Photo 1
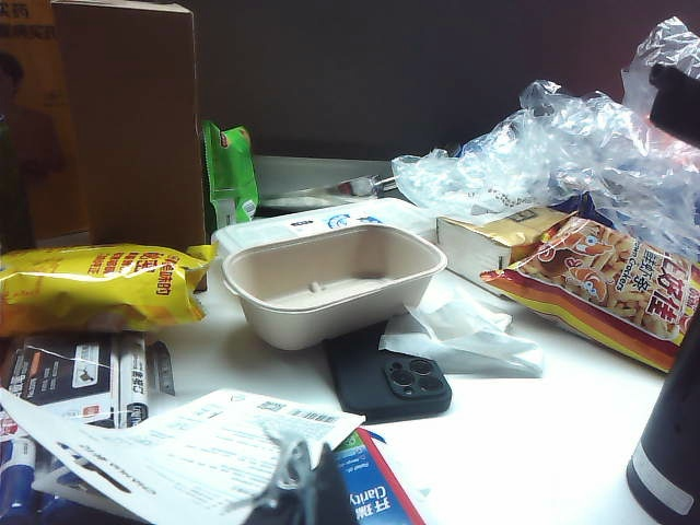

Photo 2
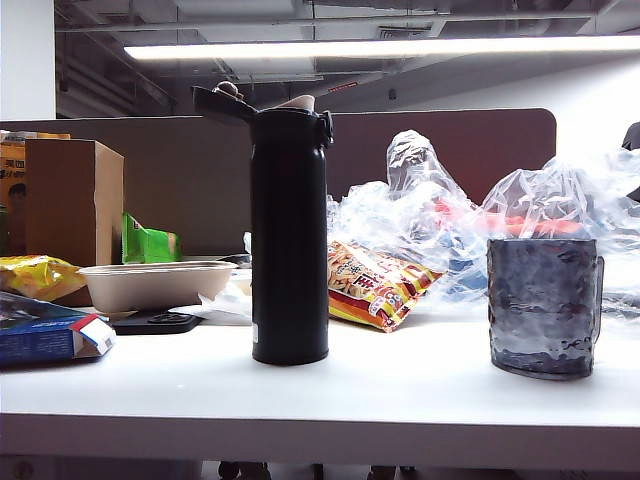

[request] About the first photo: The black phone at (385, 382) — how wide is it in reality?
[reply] approximately 7.9cm
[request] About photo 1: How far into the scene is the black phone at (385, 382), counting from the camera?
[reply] approximately 35.5cm
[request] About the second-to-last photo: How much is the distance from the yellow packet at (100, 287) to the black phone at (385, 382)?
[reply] approximately 20.4cm
